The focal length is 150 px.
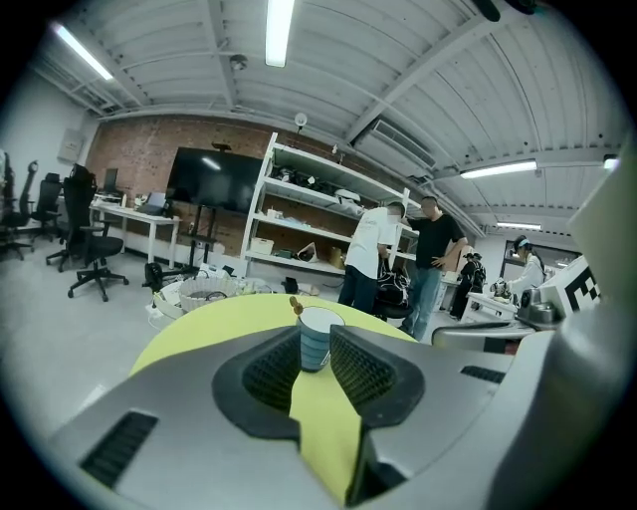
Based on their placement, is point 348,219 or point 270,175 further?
point 348,219

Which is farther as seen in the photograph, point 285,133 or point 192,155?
point 285,133

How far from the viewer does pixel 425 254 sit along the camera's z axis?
1.719m

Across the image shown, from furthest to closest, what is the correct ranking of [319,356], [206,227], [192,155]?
[206,227] → [192,155] → [319,356]

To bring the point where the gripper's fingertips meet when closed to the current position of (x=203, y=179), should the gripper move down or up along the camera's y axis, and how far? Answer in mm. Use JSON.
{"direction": "up", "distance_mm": 1014}

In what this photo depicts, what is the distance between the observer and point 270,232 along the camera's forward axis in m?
2.335

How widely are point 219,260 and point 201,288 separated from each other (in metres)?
1.229

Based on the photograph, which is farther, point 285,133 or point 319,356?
point 285,133

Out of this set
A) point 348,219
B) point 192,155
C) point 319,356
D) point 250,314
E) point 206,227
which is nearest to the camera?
point 319,356

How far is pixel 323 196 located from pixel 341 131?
185.3 cm

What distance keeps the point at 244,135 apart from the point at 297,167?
1138 millimetres

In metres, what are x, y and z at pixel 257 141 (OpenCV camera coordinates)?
(-1.006, -1.861, 2.121)

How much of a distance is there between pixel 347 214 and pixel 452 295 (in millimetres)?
3786

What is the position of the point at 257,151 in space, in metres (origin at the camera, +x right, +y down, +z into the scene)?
(-0.992, -1.669, 2.149)

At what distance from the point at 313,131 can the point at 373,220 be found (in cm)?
206.5

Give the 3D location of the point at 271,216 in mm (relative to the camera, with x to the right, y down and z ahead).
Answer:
(-544, -423, 1730)

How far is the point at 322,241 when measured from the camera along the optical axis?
8.538ft

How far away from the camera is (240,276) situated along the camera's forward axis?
5.519 feet

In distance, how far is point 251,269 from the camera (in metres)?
2.340

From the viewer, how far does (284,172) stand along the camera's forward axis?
5.662ft

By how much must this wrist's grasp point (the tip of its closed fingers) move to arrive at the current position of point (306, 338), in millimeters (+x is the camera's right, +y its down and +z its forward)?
(-24, 72, 92)

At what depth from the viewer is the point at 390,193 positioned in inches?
85.61

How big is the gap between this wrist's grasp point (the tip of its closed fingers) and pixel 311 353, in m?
0.135

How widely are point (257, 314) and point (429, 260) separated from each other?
2.055 metres

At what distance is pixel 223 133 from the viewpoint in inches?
76.04

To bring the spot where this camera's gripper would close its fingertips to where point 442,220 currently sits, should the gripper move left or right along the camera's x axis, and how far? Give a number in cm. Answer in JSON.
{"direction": "right", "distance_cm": 156.0}

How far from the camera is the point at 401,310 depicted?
141.4cm
